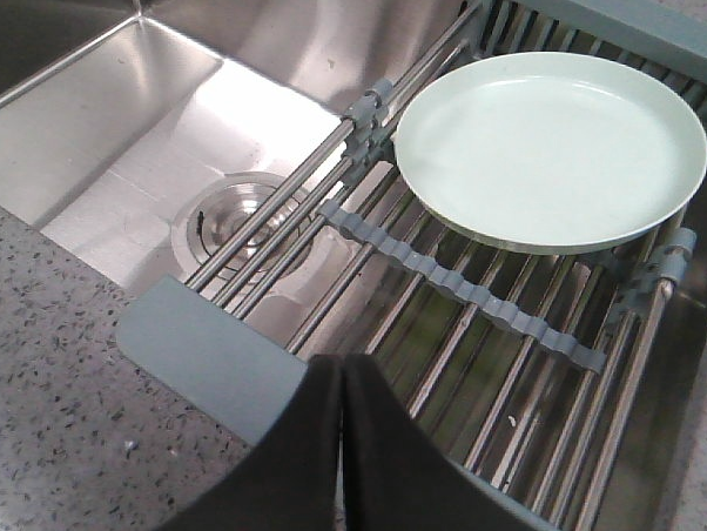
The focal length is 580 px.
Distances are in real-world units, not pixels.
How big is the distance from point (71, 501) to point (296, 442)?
0.144m

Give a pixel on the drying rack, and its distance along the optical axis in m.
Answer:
(463, 294), 0.314 m

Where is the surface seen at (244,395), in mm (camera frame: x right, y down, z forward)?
(-34, 41, 185)

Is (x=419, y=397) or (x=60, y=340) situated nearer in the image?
(x=60, y=340)

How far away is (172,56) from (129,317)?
1.460 ft

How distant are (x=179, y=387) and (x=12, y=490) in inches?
2.56

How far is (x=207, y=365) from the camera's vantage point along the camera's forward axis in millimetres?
189

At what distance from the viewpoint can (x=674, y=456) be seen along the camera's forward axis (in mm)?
229

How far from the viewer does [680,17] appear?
1.191ft

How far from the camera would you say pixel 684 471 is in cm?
22.0

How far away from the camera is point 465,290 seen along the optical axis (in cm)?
31.6

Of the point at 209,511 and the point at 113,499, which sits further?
the point at 113,499

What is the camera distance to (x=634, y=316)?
0.940ft

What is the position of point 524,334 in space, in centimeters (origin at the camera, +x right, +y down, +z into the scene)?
(8.8, 3.6, 30.2)

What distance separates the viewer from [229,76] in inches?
22.17

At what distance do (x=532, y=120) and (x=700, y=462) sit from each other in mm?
230

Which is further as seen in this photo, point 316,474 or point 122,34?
point 122,34

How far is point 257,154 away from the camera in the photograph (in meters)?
0.509
